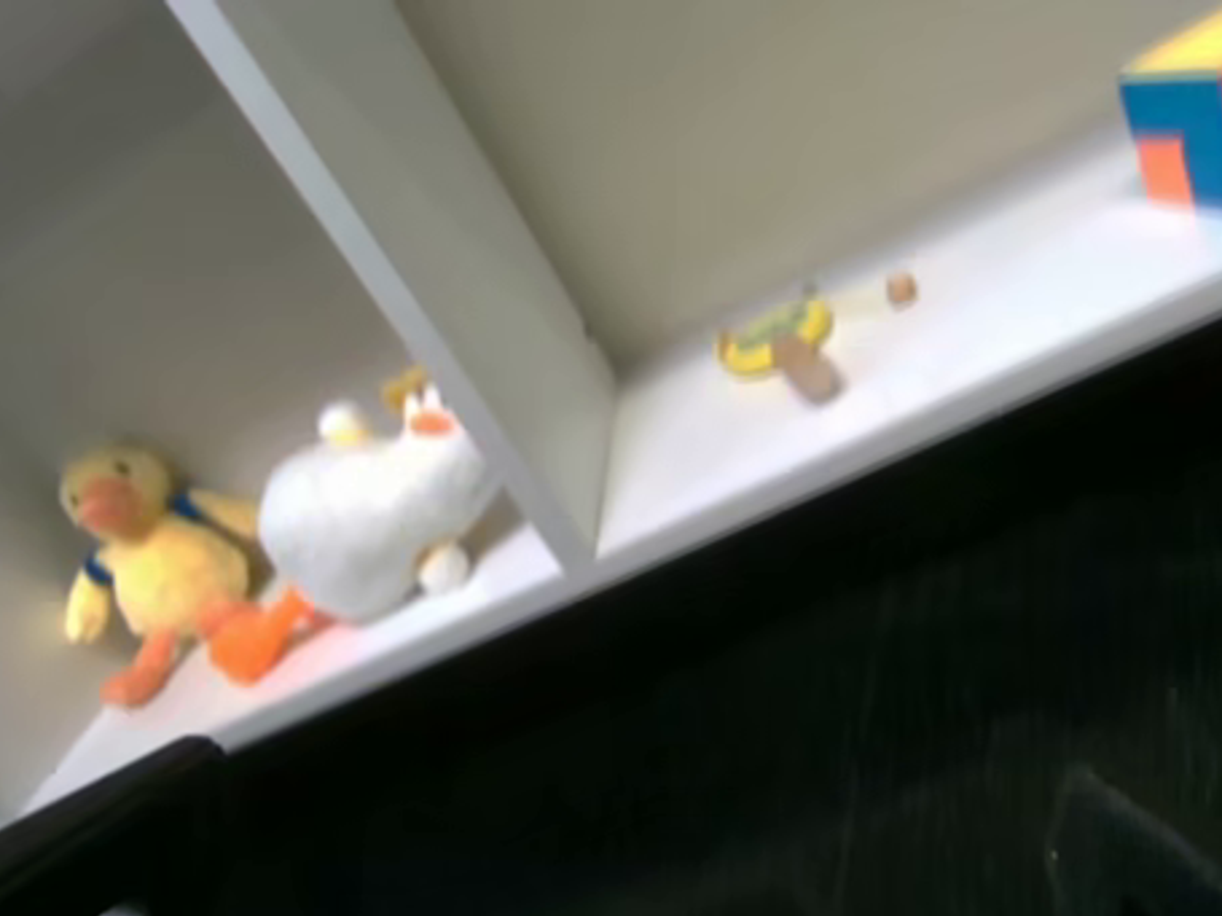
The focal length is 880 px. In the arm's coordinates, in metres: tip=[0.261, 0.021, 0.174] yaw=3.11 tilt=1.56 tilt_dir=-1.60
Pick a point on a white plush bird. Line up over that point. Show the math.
White plush bird: at (371, 511)
Going straight down, the gripper lands: below the picture
Offset right in the picture ≈ -0.149 m
Offset up in the picture ≈ 0.225 m
Picture right, in the arm's axes = (cos(yaw), sin(yaw)) = (cos(3.11), sin(3.11)) = (-1.000, 0.032)
Picture up, in the arm's axes = (-sin(yaw), cos(yaw)) = (-0.032, -1.000)
Move = offset right * picture right + offset up * picture up = -0.149 * (-1.000, 0.032) + 0.225 * (-0.032, -1.000) = (0.142, -0.230) m
New position = tip + move = (0.261, 0.021) + (0.142, -0.230) = (0.403, -0.209) m
Length of the move = sqrt(0.142^2 + (-0.230)^2) = 0.270 m
Lined up before moving (within 0.02 m)? 0.270 >= 0.02, so no
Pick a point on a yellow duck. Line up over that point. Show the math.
Yellow duck: at (141, 562)
Going straight down, the gripper lands: below the picture
Offset right in the picture ≈ -0.319 m
Offset up in the picture ≈ 0.298 m
Picture right, in the arm's axes = (cos(yaw), sin(yaw)) = (cos(3.11), sin(3.11)) = (-1.000, 0.032)
Picture up, in the arm's axes = (-sin(yaw), cos(yaw)) = (-0.032, -1.000)
Move = offset right * picture right + offset up * picture up = -0.319 * (-1.000, 0.032) + 0.298 * (-0.032, -1.000) = (0.309, -0.308) m
New position = tip + move = (0.261, 0.021) + (0.309, -0.308) = (0.570, -0.287) m
Length of the move = sqrt(0.309^2 + (-0.308)^2) = 0.436 m
Lined up before moving (within 0.02 m)? 0.436 >= 0.02, so no
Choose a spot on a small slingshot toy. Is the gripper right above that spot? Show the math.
Small slingshot toy: at (780, 339)
Going straight down, the gripper lands: below the picture
Offset right in the picture ≈ 0.017 m
Offset up in the picture ≈ 0.296 m
Picture right, in the arm's axes = (cos(yaw), sin(yaw)) = (cos(3.11), sin(3.11)) = (-1.000, 0.032)
Picture up, in the arm's axes = (-sin(yaw), cos(yaw)) = (-0.032, -1.000)
Move = offset right * picture right + offset up * picture up = 0.017 * (-1.000, 0.032) + 0.296 * (-0.032, -1.000) = (-0.026, -0.295) m
New position = tip + move = (0.261, 0.021) + (-0.026, -0.295) = (0.235, -0.274) m
Length of the move = sqrt((-0.026)^2 + (-0.295)^2) = 0.296 m
Lined up (within 0.02 m)? 0.296 >= 0.02, so no
